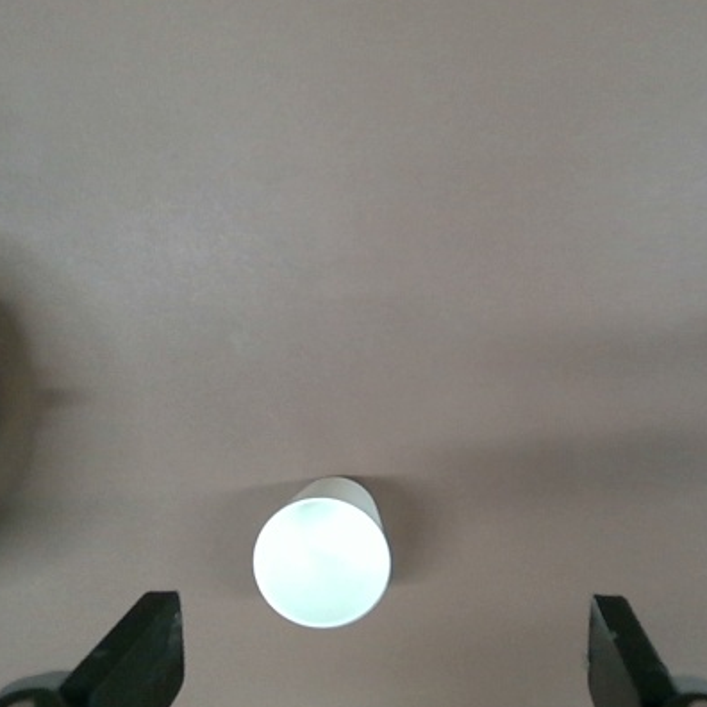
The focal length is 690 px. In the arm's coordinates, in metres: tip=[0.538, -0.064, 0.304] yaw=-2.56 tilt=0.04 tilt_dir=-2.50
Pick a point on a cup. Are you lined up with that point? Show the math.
Cup: pixel (322, 557)
Where the gripper would land: (395, 424)
Error right in the image ~ -0.043 m
Error up in the image ~ -0.062 m
Image right, in the arm's axes = (cos(yaw), sin(yaw)) = (cos(-2.56), sin(-2.56)) = (-0.836, -0.549)
Image up, in the arm's axes = (-sin(yaw), cos(yaw)) = (0.549, -0.836)
Move = error right * image right + error up * image up = -0.043 * (-0.836, -0.549) + (-0.062) * (0.549, -0.836) = (0.002, 0.075) m
Goal = tip + move = (0.538, -0.064) + (0.002, 0.075) = (0.540, 0.011) m
Length of the move = sqrt(0.002**2 + 0.075**2) = 0.075 m
Lined up (within 0.02 m)? 0.075 >= 0.02, so no
